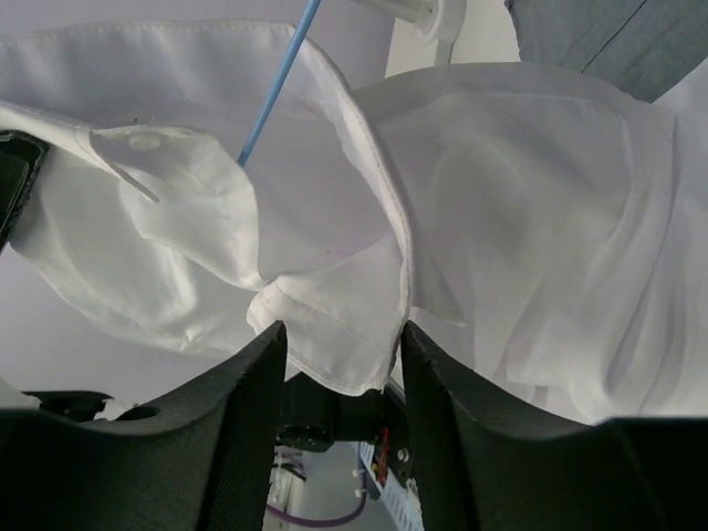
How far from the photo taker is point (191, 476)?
0.063 metres

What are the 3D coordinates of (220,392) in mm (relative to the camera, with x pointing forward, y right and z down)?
(87, -27, 25)

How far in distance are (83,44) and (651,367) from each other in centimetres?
28.5

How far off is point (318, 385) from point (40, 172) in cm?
34.1

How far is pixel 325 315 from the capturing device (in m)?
0.146

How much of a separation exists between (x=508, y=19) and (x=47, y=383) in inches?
31.70

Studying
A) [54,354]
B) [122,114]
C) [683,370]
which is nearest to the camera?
[122,114]

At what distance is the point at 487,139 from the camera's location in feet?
0.698

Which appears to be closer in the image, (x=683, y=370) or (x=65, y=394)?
(x=683, y=370)

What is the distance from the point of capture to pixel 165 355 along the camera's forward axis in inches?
28.63

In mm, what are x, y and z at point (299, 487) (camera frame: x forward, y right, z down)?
(842, -107, 427)

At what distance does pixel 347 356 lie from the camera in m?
0.147

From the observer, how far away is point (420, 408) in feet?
0.384

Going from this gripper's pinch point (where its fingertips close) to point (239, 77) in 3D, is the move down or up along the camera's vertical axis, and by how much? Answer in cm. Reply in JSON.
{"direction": "up", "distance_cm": 9.9}

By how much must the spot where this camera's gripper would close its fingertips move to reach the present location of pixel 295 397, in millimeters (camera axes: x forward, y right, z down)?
(308, -58, 116)

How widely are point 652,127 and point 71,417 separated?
0.600 m

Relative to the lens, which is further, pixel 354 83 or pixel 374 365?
pixel 354 83

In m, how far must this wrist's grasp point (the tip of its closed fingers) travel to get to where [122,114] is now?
0.128

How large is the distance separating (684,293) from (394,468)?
1.177 feet

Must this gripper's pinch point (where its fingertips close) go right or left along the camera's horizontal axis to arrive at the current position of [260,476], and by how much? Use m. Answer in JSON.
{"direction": "left", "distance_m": 0.020}

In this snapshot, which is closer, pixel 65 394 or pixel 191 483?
pixel 191 483

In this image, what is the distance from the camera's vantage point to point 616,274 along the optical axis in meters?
0.217

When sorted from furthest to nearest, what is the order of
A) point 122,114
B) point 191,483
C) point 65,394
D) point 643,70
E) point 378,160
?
point 65,394 > point 643,70 > point 122,114 > point 378,160 > point 191,483

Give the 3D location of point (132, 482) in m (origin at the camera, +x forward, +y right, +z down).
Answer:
(0.051, -0.027, 0.026)

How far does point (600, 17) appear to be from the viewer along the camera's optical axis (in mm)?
283

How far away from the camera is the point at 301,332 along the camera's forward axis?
148mm

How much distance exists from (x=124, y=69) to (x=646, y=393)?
279 mm
